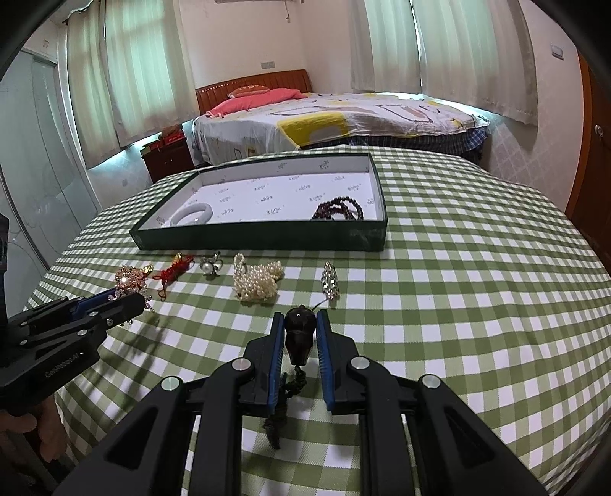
[INFO] the spot at pixel column 168, row 148 camera depth: 172.9 cm.
[INFO] camera-to-spot at pixel column 317, row 461 distance: 9.4 cm.
[INFO] the spot at pixel column 317, row 461 → the spot at pixel column 332, row 287 length: 12.8 cm.
[INFO] the spot at pixel column 332, row 287 distance from viewpoint: 18.4 cm.
[INFO] camera depth of the spot at pixel column 282, row 188: 34.8 cm.
[INFO] Euclidean the spot at pixel column 168, row 148–the spot at pixel column 320, row 448: 233.7 cm.
[INFO] the spot at pixel column 411, row 375 vs the spot at pixel column 127, row 194 nearer camera: The spot at pixel column 411, row 375.
[INFO] the spot at pixel column 320, row 448 z distance from camera: 10.0 cm.
